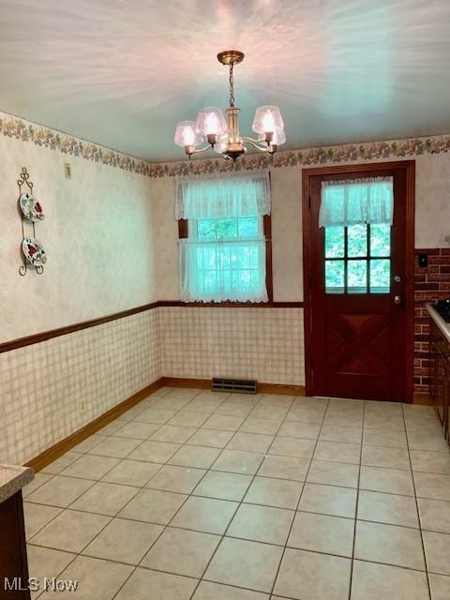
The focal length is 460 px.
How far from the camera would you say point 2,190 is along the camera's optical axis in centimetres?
292

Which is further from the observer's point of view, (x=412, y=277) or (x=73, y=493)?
(x=412, y=277)

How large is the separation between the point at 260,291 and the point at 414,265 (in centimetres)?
143

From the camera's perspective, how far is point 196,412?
13.9 feet

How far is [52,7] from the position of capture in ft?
5.52

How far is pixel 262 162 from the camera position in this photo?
4473 mm

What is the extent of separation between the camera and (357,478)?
2.97 m

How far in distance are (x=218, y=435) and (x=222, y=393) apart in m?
1.06

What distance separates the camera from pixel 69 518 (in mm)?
2613

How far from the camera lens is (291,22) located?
186 cm

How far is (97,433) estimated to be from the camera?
3.83 meters

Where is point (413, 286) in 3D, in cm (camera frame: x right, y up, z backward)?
(169, 12, -416)

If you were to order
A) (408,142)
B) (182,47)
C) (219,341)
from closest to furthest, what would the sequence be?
(182,47) < (408,142) < (219,341)

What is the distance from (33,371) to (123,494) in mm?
1029

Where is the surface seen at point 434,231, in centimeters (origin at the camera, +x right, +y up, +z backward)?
(184, 60, -407)

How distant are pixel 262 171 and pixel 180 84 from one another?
204 centimetres

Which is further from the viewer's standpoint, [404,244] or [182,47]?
[404,244]

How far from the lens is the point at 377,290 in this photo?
4.27 m

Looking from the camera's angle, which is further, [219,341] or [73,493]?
[219,341]

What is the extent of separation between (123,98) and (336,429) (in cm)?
289

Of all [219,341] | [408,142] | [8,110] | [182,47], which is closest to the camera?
[182,47]

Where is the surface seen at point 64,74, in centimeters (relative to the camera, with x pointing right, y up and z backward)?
(-80, 113, -232)

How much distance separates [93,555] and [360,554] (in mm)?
1306
